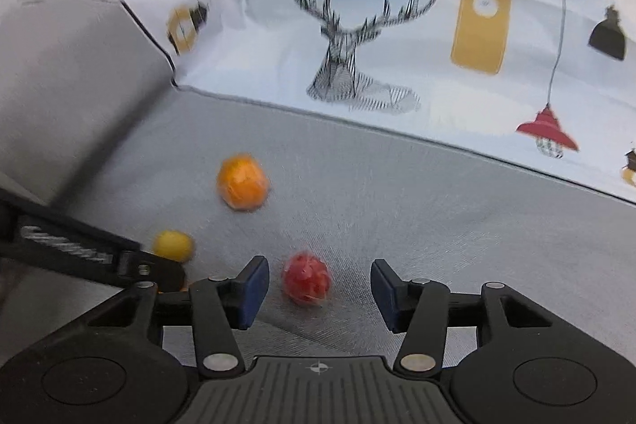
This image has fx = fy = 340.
[request] Packing a shelf left to right in the order shown in the photo, does the yellow fruit located at x=172, y=245 go in before or after the red fruit located at x=306, y=279?
[reply] Before.
[request] When shrinking the frame from the right edge only, which survives the crop longest, the yellow fruit located at x=172, y=245 or the red fruit located at x=306, y=279?
[reply] The yellow fruit.
